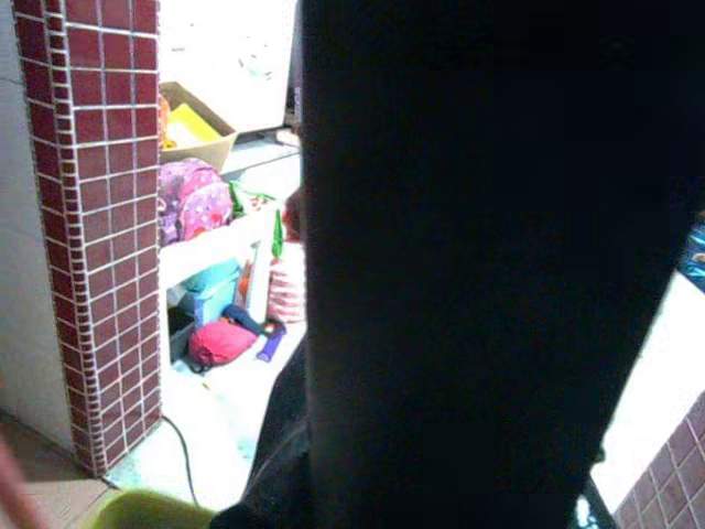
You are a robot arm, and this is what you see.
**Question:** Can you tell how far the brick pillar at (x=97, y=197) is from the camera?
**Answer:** 65.4 centimetres.

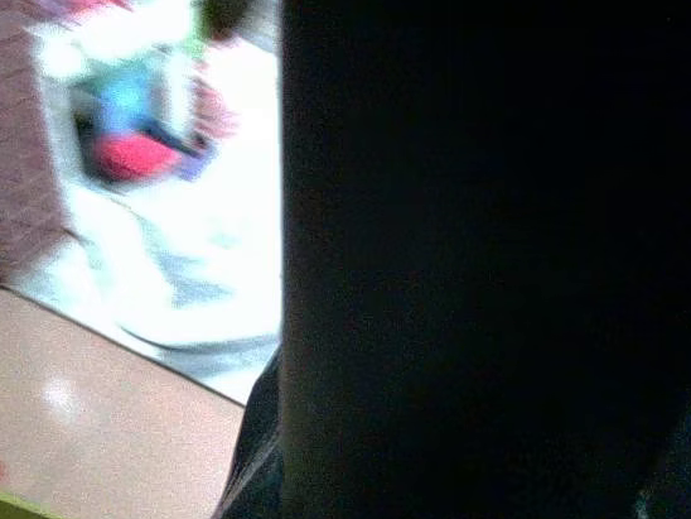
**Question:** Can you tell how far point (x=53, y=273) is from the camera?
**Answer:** 101.8 centimetres.

